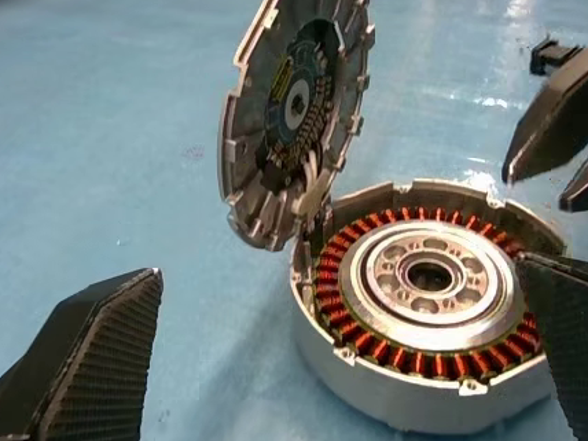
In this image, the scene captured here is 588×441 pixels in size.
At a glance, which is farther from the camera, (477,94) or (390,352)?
(477,94)

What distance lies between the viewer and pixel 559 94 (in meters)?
0.167

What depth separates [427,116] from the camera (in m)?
0.312

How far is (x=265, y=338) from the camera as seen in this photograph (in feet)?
0.654

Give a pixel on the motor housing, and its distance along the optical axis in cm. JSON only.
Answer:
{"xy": [432, 338], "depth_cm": 16.1}

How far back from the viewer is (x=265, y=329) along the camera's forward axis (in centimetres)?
20.2

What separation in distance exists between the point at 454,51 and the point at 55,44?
30.1cm

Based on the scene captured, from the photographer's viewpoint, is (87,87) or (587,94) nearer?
(587,94)

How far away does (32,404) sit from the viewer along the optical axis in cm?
6.3

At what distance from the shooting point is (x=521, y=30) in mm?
413

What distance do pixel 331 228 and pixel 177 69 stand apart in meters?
0.221

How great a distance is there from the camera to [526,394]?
0.154m

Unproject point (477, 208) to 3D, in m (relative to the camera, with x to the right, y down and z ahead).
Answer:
(0.070, -0.004, 0.206)

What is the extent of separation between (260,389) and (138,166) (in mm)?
146

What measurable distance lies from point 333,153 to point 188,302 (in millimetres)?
80

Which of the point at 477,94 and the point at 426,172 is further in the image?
the point at 477,94

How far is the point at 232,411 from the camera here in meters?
0.177

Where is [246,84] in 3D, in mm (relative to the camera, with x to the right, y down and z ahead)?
(-11, -32, 126)
